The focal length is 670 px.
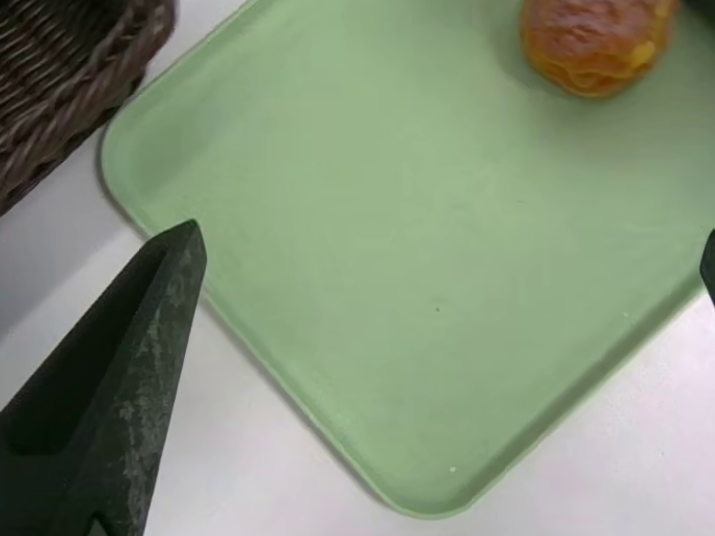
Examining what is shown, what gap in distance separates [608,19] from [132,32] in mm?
207

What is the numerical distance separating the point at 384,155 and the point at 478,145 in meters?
0.051

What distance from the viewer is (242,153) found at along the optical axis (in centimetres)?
36.1

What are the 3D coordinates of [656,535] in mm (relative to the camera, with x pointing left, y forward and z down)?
(-157, 338, 140)

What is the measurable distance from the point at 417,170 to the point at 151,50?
0.479ft

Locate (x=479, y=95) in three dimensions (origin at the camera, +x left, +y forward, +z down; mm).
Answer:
(-66, 356, -93)

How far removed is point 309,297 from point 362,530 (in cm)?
12.4

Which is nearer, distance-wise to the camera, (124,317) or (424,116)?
(124,317)

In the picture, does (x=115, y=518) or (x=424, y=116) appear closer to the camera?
(x=115, y=518)

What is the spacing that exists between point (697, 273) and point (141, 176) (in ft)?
0.981

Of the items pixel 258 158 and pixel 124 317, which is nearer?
pixel 124 317

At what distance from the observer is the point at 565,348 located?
13.59 inches

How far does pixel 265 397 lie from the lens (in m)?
0.354

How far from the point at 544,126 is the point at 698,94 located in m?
0.087

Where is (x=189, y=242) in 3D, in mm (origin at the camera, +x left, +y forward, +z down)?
(29, 120, -4)

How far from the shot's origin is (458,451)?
34.5 centimetres

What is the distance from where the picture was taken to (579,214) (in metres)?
0.349

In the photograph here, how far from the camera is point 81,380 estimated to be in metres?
0.090

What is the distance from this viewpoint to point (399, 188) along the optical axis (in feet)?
1.166

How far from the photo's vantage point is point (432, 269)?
35.2cm

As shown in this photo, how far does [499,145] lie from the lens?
354 mm
